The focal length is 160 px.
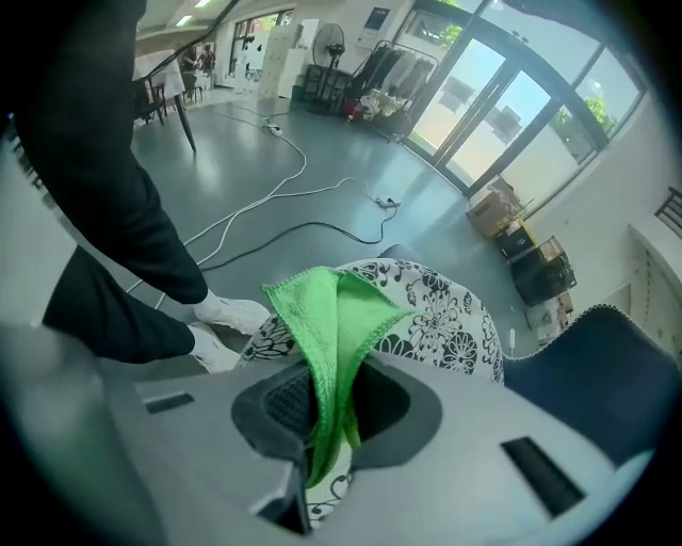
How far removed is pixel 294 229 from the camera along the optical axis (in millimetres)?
718

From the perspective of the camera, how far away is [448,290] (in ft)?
0.685

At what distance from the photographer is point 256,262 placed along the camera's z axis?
1.934ft

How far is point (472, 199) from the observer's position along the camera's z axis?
1.891 metres

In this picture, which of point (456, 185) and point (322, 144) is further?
point (456, 185)

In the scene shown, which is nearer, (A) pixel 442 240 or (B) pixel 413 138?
(A) pixel 442 240

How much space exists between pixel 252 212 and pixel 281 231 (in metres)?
0.182

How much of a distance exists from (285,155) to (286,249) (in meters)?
0.816

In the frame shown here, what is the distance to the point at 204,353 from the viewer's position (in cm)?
32.4

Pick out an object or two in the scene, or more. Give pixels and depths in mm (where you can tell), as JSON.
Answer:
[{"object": "cloth", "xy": [330, 309]}, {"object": "seat", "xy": [437, 316], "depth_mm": 196}]

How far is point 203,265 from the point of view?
0.506 metres

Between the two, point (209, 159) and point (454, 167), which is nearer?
point (209, 159)

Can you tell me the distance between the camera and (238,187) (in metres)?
0.714

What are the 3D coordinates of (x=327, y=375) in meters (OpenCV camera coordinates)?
(-0.007, 0.057, 0.079)

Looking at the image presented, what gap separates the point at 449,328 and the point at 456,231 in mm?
1593

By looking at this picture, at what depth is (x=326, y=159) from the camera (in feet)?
3.632

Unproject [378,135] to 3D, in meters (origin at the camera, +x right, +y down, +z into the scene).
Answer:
(0.585, -2.072, 1.994)

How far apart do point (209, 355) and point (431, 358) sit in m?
0.503
